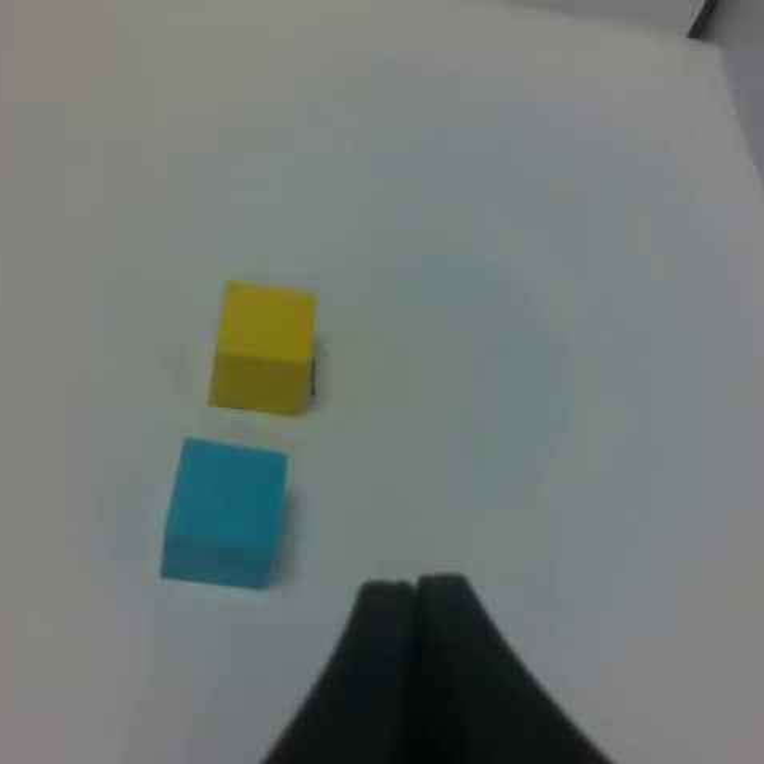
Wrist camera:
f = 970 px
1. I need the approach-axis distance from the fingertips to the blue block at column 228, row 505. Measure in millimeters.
211 millimeters
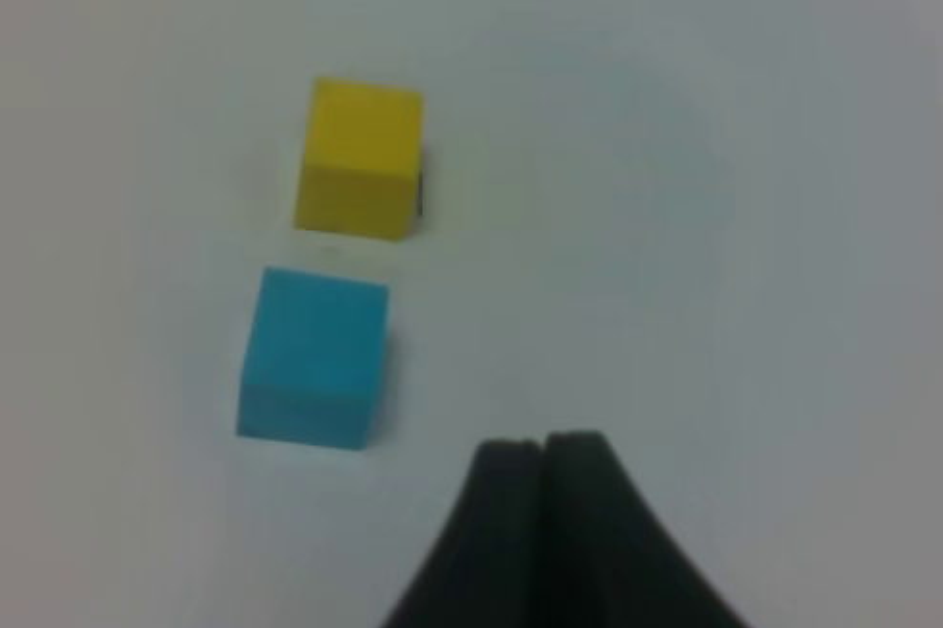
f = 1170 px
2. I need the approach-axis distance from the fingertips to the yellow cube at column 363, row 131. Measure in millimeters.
284 millimeters
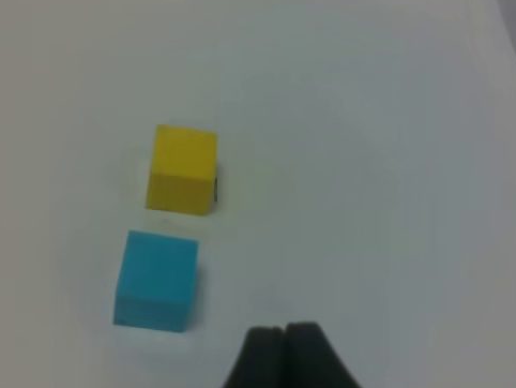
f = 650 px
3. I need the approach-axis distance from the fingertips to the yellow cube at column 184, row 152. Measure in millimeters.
285 millimeters
